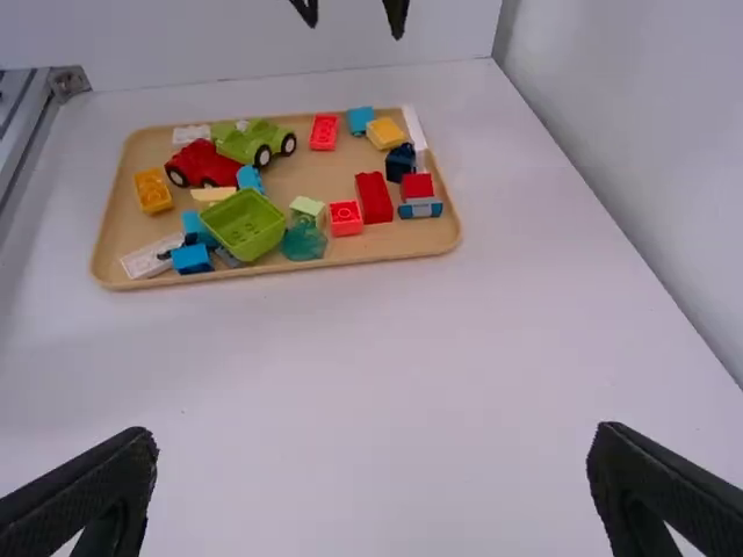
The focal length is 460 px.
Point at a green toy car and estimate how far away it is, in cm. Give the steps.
Pixel: (245, 143)
Opposite edges: (214, 143), (295, 143)
Apparent size = 295 - 214 = 81 px
True size ≈ 9.6 cm
Depth = focal length · true size / apparent size = 460 · 9.6 / 81 = 54.5 cm
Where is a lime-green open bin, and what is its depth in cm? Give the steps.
Pixel: (243, 223)
Opposite edges: (227, 199), (270, 251)
Apparent size = √((270 - 227)² + (251 - 199)²) = 67 px
True size ≈ 7.0 cm
Depth = focal length · true size / apparent size = 460 · 7.0 / 67 = 48.1 cm
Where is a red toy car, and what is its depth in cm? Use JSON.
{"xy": [206, 165], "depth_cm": 51.4}
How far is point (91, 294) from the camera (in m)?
0.439
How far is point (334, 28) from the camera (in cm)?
67.1
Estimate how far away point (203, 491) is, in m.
0.332
